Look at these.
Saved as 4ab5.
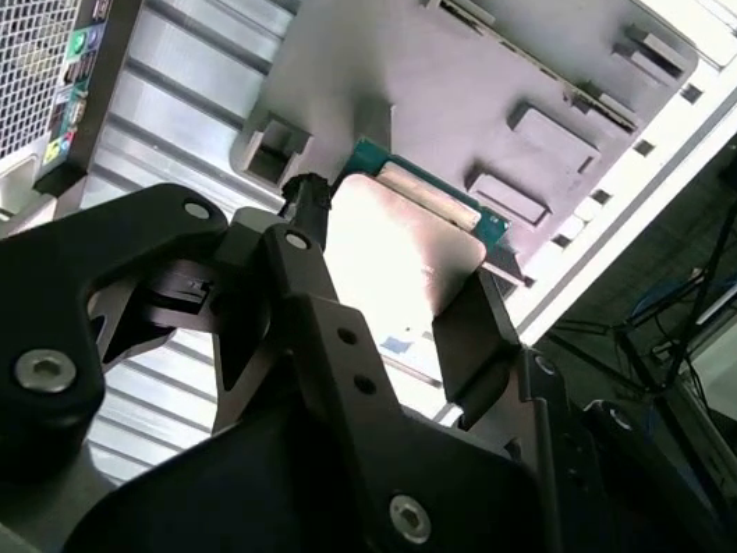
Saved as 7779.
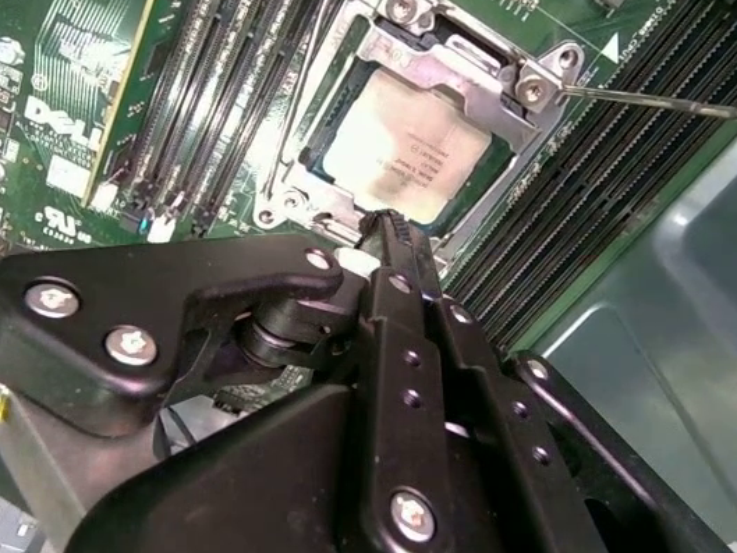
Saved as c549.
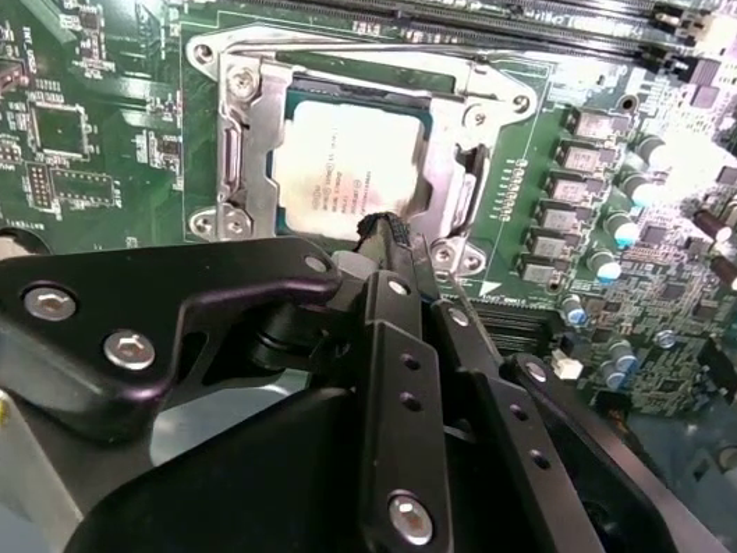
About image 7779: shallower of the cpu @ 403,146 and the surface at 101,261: the surface at 101,261
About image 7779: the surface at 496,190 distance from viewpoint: 19.2 centimeters
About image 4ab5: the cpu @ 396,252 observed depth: 14.7 centimeters
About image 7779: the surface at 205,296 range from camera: 9.0 centimeters
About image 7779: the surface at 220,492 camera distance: 6.4 centimeters
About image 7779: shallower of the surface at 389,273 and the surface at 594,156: the surface at 389,273
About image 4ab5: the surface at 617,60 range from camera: 32.8 centimeters
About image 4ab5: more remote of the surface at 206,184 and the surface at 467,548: the surface at 206,184
